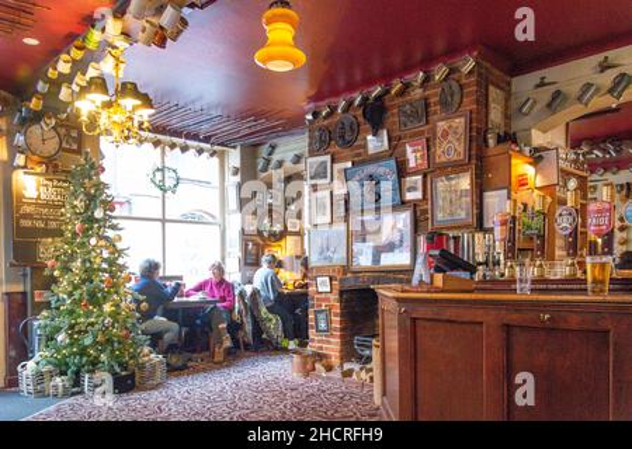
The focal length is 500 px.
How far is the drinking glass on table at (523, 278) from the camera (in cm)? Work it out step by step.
Edge pixels: (523, 260), (523, 294)
Actual size: about 16.1 cm
Size in pixels = 294 - 260 = 34 px
Depth = focal length * actual size / size in pixels = 500 * 16.1 / 34 = 236.8 cm
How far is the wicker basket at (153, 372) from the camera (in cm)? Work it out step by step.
Edge pixels: (151, 354), (151, 389)
Actual size: about 32.8 cm
Size in pixels = 389 - 354 = 35 px
Depth = focal length * actual size / size in pixels = 500 * 32.8 / 35 = 468.6 cm
